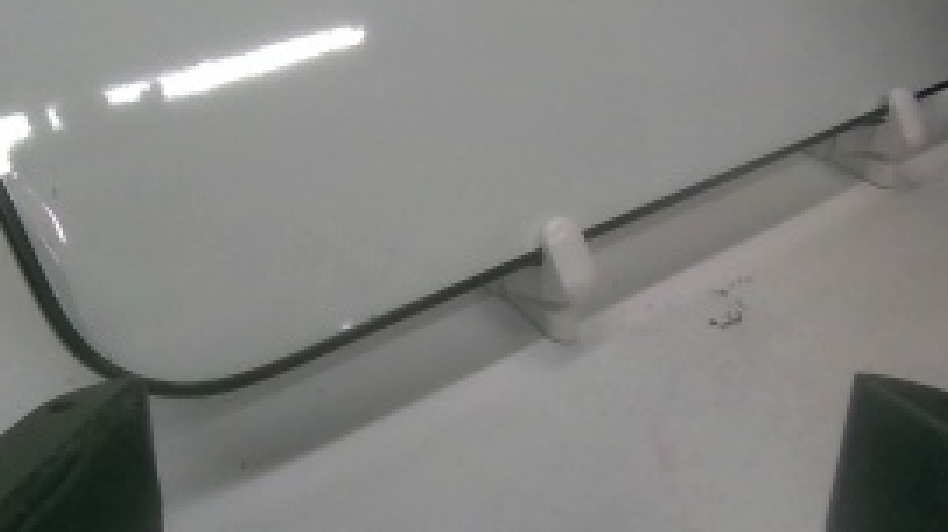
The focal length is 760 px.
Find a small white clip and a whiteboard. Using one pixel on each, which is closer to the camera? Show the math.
Small white clip: pixel (547, 292), depth ≈ 21.1 cm
Whiteboard: pixel (288, 124), depth ≈ 17.1 cm
Compare the depths: 17.1 < 21.1
Closer: whiteboard
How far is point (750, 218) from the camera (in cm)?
27.2
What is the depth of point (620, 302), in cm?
23.5
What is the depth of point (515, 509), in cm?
18.2
